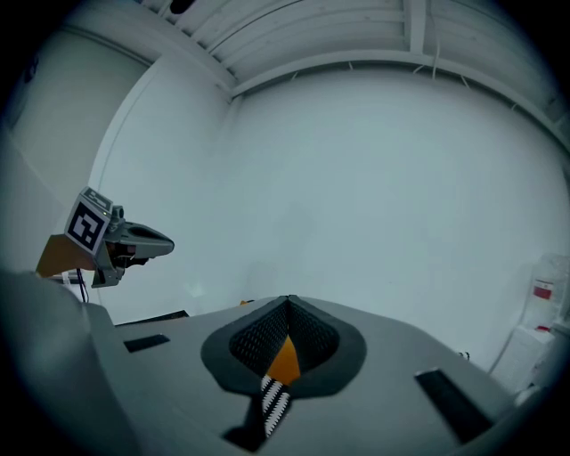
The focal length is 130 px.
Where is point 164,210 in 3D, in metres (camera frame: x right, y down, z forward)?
(-1.091, -0.165, 0.937)

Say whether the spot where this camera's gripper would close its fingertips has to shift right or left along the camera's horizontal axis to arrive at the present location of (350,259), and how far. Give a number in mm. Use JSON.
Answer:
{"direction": "right", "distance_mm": 328}

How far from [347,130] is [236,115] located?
1.301 meters

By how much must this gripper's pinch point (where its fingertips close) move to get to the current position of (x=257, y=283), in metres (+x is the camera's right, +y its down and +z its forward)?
(-0.194, 0.318, 0.758)

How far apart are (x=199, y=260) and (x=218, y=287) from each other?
374 millimetres

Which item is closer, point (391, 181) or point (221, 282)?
point (391, 181)

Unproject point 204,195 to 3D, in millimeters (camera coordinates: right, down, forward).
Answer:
(-876, -357, 1263)

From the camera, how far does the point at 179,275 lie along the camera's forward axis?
3.579 feet

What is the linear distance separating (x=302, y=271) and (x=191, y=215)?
118.8 cm

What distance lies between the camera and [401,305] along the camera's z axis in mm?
488

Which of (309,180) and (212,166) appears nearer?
(309,180)

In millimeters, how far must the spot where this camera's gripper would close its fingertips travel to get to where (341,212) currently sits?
661

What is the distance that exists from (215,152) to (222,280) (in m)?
1.322

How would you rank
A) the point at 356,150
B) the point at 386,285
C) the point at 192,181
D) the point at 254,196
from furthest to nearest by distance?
the point at 192,181
the point at 254,196
the point at 356,150
the point at 386,285

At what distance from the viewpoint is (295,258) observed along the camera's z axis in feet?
2.522

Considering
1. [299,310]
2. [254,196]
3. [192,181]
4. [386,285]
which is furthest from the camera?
[192,181]

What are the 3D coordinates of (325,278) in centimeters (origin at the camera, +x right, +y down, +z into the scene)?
(20.5, 26.4, 68.1)

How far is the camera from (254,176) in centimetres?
97.9

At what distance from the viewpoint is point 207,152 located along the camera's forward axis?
118.6 centimetres

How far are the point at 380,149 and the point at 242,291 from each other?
4.247ft

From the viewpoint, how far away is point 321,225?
72.2 cm

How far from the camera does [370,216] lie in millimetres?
610

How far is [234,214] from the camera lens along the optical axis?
3.357ft

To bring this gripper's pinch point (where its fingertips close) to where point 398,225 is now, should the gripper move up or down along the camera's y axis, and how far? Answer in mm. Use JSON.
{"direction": "up", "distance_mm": 70}

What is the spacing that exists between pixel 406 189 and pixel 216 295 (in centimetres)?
154.3

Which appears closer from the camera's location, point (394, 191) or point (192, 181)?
point (394, 191)

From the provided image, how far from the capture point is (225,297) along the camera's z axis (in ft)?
3.224
